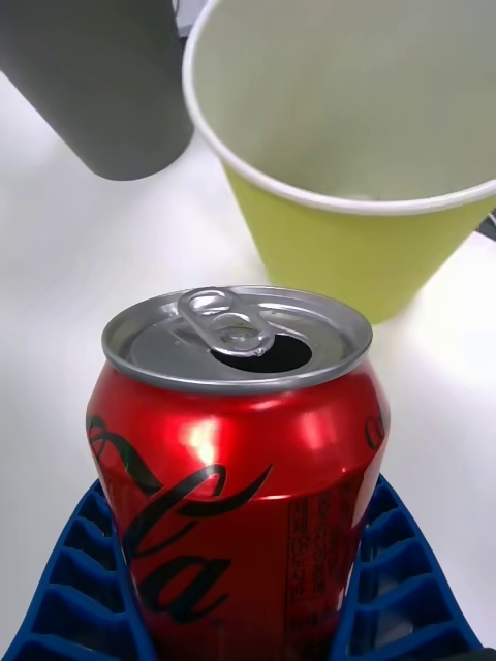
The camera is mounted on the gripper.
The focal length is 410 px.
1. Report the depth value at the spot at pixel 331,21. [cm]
The camera is 28 cm from the spot at pixel 331,21.
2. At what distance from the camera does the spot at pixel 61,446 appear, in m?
Depth: 0.38 m.
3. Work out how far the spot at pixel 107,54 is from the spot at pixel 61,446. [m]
They're about 0.36 m apart.
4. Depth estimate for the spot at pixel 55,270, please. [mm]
It's 464 mm away.
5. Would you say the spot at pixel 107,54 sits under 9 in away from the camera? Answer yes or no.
no
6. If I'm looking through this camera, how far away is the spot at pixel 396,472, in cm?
Looks like 34 cm.
